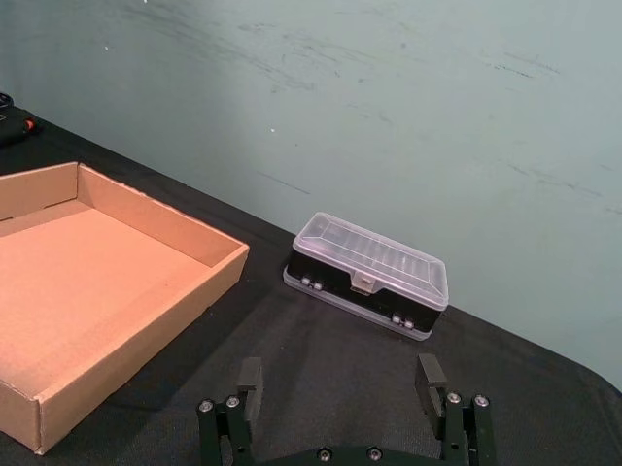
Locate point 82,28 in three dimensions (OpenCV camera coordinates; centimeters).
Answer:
(-47.6, -42.9, 79.2)

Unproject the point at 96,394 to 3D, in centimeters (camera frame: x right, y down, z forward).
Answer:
(-11.7, 8.8, 20.8)

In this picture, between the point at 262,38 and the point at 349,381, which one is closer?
the point at 349,381

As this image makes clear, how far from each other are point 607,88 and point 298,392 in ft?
1.93

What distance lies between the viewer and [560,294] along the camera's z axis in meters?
0.64

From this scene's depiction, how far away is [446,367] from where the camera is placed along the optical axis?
0.35 meters

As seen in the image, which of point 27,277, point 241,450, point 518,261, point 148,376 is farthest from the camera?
point 518,261

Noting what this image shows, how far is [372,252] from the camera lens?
1.261 ft

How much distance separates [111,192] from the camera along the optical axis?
0.37 meters

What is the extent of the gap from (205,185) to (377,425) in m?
0.66

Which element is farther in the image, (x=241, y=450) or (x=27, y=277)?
(x=27, y=277)

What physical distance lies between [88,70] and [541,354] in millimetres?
971

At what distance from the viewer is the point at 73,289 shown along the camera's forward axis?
0.28m

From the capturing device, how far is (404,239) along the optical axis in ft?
2.31

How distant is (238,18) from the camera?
0.67 meters

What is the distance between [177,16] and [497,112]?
23.33 inches

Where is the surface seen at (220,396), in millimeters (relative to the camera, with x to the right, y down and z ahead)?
(-58, 106, 247)

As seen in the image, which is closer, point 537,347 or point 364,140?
point 537,347

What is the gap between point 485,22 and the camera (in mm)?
551

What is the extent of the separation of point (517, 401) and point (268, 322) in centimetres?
23.5

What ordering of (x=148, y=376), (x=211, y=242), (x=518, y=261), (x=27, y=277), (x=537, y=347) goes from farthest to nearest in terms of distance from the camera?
(x=518, y=261) → (x=537, y=347) → (x=211, y=242) → (x=27, y=277) → (x=148, y=376)

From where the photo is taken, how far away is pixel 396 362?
0.33 metres

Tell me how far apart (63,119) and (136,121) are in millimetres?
220
